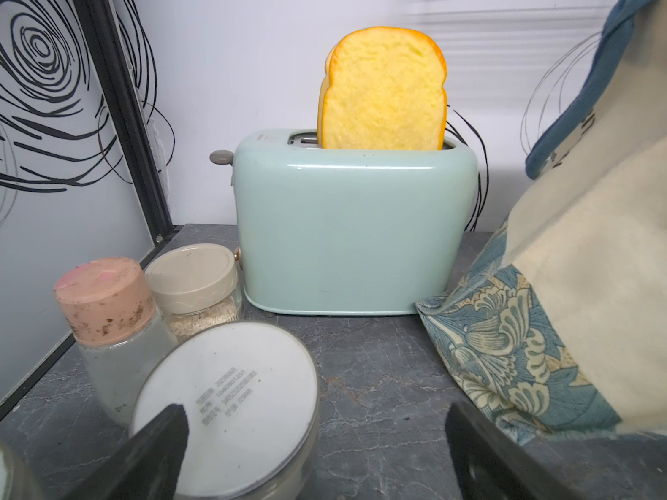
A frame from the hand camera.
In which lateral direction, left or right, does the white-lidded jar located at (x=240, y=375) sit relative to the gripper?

Left.

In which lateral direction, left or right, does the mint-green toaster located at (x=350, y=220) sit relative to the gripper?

Right.

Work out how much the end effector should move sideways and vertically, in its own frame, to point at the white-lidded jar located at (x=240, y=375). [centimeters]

Left: 3.7 centimeters and down: 2.4 centimeters.

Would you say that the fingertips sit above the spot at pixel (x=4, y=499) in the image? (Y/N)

Y.

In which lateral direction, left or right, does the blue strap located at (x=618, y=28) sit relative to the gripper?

Right.

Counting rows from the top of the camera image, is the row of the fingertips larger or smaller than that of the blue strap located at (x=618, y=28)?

Larger.

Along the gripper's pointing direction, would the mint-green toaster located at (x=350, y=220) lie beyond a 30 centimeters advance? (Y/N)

N.

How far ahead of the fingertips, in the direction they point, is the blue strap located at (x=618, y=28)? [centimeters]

15.6 centimeters.

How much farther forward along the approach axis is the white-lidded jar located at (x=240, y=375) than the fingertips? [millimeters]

38 millimeters.

